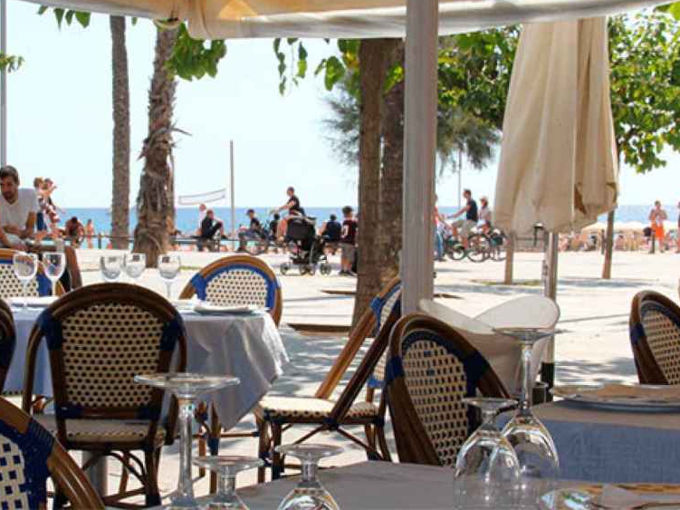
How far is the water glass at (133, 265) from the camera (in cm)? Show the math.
Opposite edges: (135, 252), (135, 281)
Real size ≈ 14.2 cm
Size in the image = 281 - 252 = 29 px
Focal length ≈ 1410 px
Depth = focal length × real size / size in the image = 1410 × 14.2 / 29 = 690.4 cm
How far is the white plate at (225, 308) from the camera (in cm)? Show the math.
Opposite edges: (193, 307), (255, 311)
Real size ≈ 28.1 cm
Size in the image = √((255 - 193)² + (311 - 307)²) = 62 px
Depth = focal length × real size / size in the image = 1410 × 28.1 / 62 = 639.0 cm
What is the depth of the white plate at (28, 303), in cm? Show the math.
Opposite edges: (6, 300), (57, 299)
Real size ≈ 23.8 cm
Size in the image = √((57 - 6)² + (300 - 299)²) = 51 px
Depth = focal length × real size / size in the image = 1410 × 23.8 / 51 = 658.0 cm
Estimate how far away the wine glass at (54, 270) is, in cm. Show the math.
Opposite edges: (61, 251), (53, 293)
Real size ≈ 20.2 cm
Size in the image = √((61 - 53)² + (293 - 251)²) = 43 px
Depth = focal length × real size / size in the image = 1410 × 20.2 / 43 = 662.4 cm
